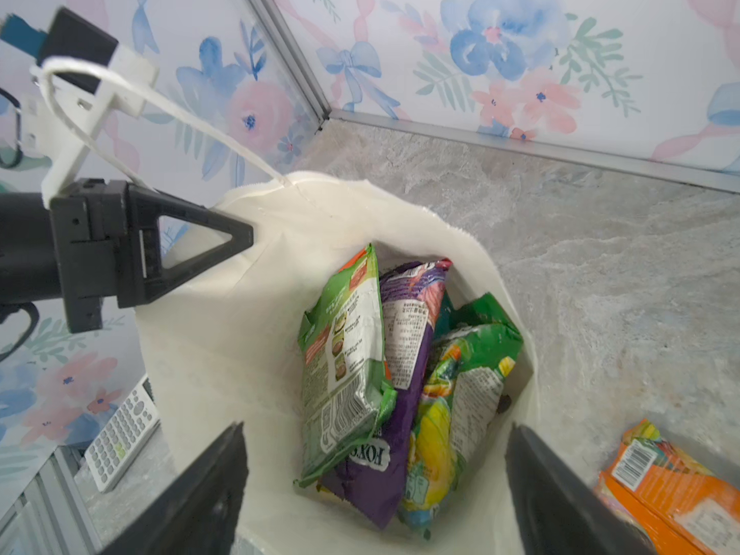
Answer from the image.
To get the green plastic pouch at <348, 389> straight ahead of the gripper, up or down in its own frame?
It's down.

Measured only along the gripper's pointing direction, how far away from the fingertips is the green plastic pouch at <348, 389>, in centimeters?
Looks like 9.7 centimeters.

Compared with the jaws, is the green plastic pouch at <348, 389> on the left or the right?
I'm going with left.

